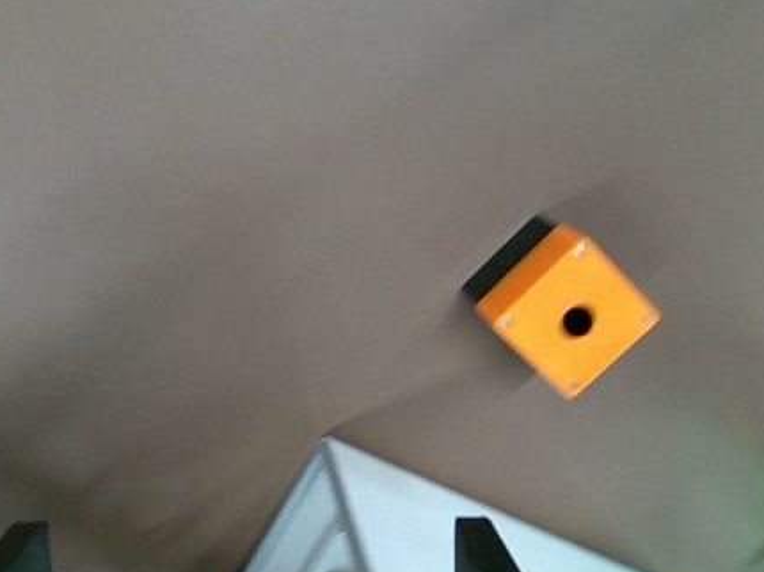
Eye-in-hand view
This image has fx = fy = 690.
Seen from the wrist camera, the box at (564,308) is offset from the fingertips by 17.0cm to the right.
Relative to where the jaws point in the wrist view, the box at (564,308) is 1.6cm up.
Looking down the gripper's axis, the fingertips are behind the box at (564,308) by 24.3cm.
